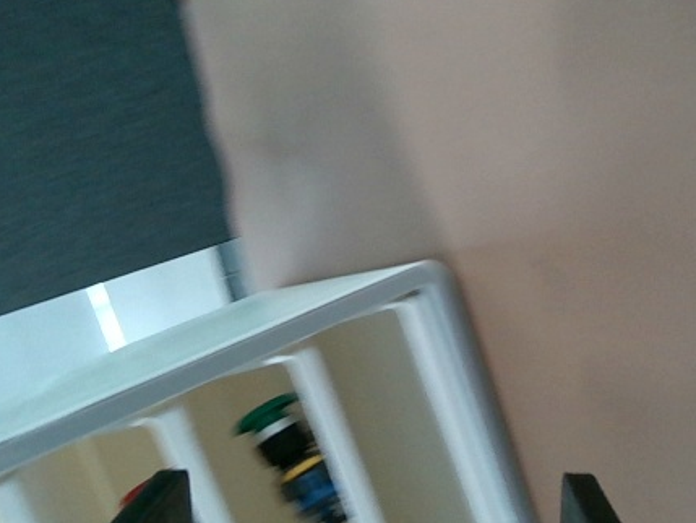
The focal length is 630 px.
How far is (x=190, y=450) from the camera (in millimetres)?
289

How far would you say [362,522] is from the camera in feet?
1.041

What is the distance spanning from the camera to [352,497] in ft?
1.038

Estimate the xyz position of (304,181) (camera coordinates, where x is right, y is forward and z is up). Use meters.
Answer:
(-0.032, 0.492, 0.062)

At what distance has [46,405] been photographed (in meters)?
0.321

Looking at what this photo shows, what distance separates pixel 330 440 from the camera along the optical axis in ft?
1.027

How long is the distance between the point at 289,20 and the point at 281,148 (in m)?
0.119

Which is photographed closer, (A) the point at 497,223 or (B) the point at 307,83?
(A) the point at 497,223

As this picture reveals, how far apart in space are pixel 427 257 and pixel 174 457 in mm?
167

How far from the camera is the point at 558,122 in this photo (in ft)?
0.755

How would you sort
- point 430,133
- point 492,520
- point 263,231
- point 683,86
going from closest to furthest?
point 683,86 < point 430,133 < point 492,520 < point 263,231

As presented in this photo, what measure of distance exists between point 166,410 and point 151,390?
1.6cm

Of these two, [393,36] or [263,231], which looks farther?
[263,231]

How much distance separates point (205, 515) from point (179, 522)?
0.496ft

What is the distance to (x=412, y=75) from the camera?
0.310 metres

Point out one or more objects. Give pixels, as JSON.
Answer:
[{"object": "button", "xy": [133, 492]}]

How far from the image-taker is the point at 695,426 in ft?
0.708

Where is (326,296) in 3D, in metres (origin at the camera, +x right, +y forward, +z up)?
(-0.010, 0.340, -0.019)
